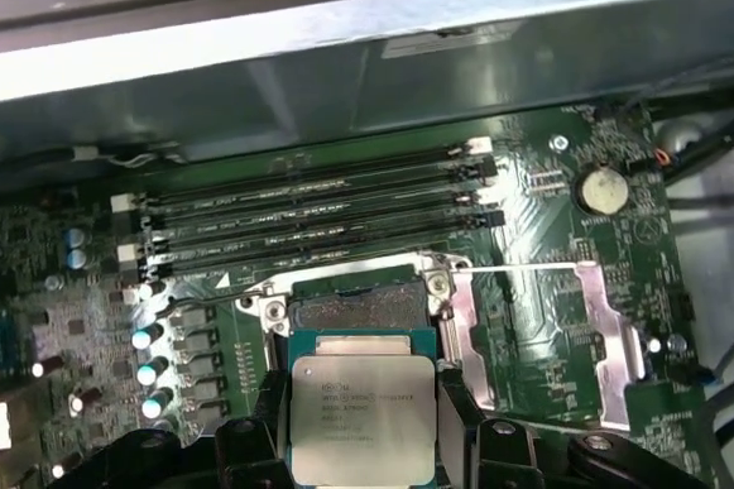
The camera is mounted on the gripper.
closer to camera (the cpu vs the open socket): cpu
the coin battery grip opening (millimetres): 23
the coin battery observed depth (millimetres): 214
